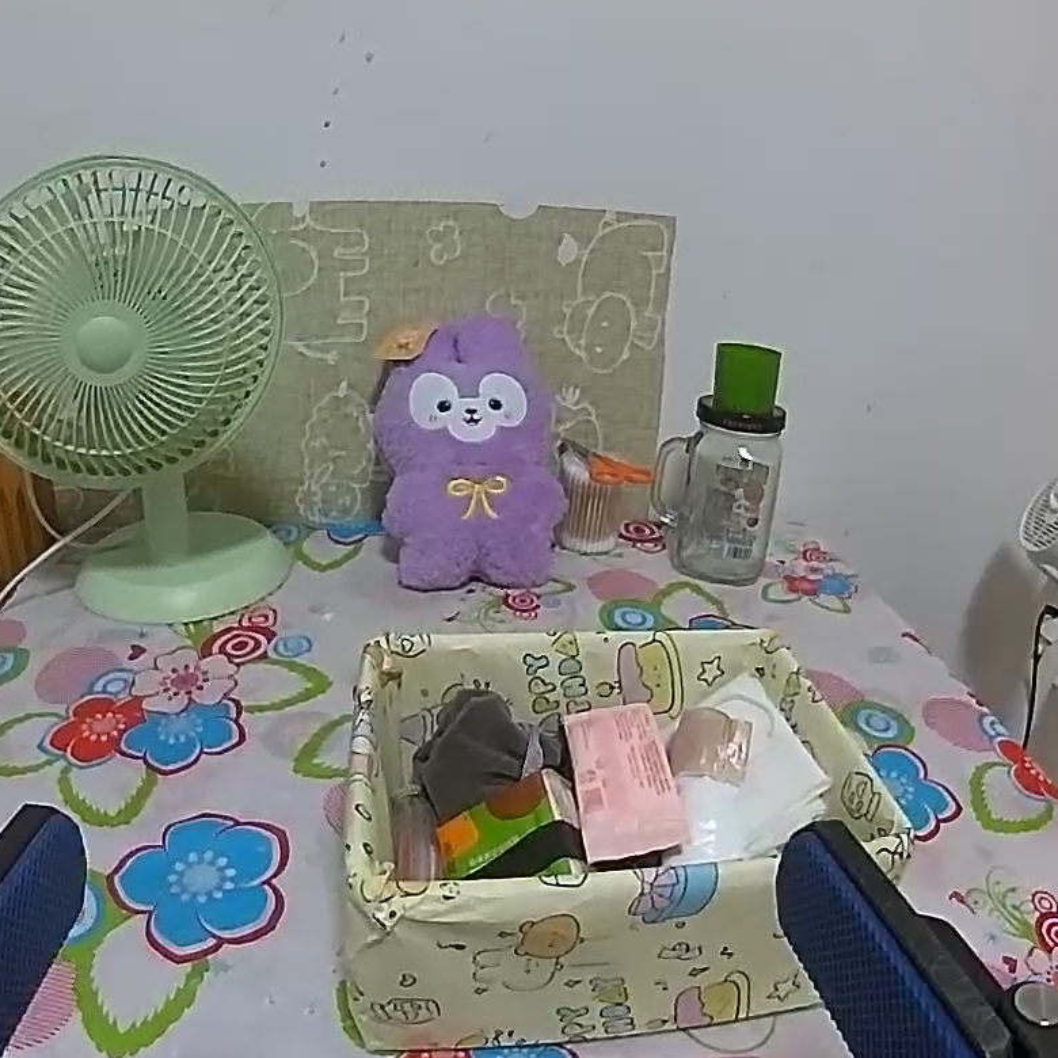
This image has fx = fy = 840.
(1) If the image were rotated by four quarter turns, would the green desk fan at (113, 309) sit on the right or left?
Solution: left
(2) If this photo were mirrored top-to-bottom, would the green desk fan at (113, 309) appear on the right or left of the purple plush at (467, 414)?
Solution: left
